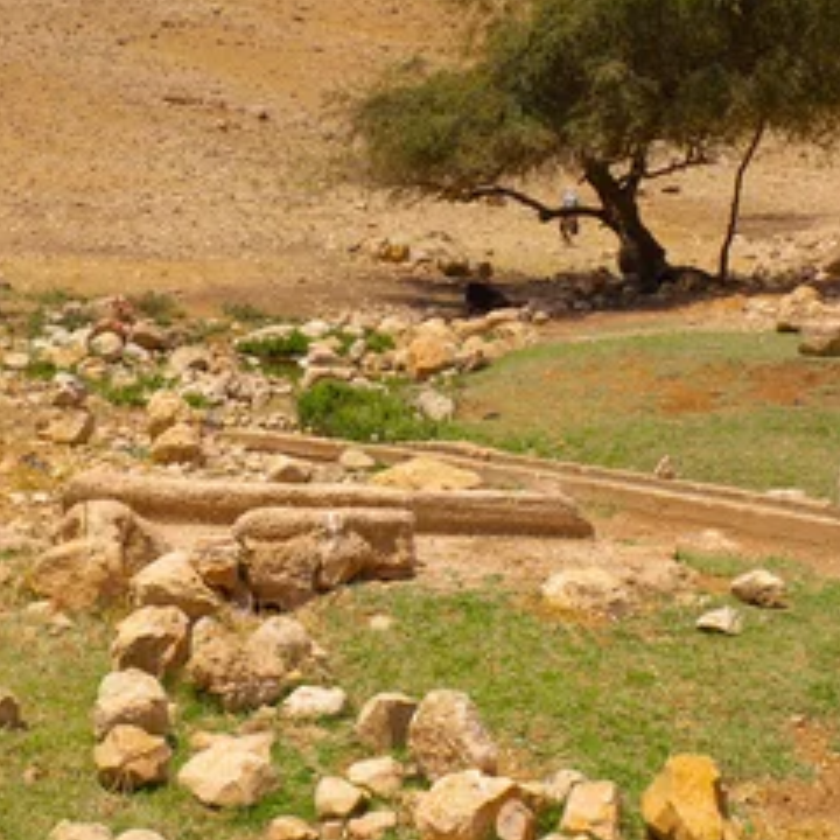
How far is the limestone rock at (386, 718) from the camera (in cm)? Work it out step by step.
Endpoints: (355, 720), (412, 720)
Physical size ≈ 19.4 cm
Size in the image = 412 − 355 = 57 px
Focal length ≈ 1660 px
Distance = focal length × physical size / size in the image = 1660 × 19.4 / 57 = 565.0 cm
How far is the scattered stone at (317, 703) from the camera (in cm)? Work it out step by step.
Endpoints: (280, 703), (346, 703)
Physical size ≈ 23.6 cm
Size in the image = 346 − 280 = 66 px
Distance = focal length × physical size / size in the image = 1660 × 23.6 / 66 = 593.6 cm
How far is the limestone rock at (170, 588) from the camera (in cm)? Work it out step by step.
Endpoints: (129, 597), (219, 597)
Physical size ≈ 35.9 cm
Size in the image = 219 − 129 = 90 px
Distance = focal length × physical size / size in the image = 1660 × 35.9 / 90 = 662.2 cm
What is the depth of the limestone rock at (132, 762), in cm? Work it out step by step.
Endpoints: (92, 755), (173, 755)
Physical size ≈ 26.2 cm
Size in the image = 173 − 92 = 81 px
Distance = focal length × physical size / size in the image = 1660 × 26.2 / 81 = 536.9 cm
